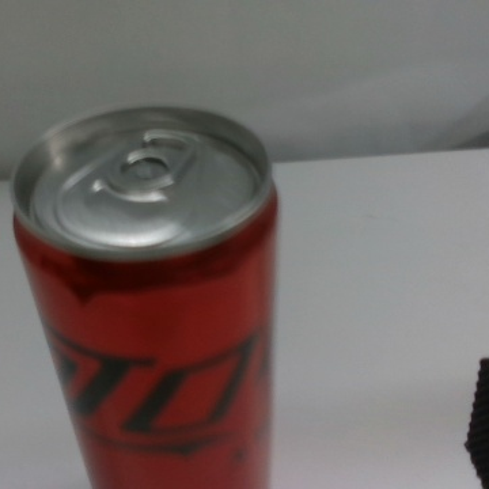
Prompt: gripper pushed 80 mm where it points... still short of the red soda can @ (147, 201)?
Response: Nope

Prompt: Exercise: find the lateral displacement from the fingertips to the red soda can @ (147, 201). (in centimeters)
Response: 1.8 to the left

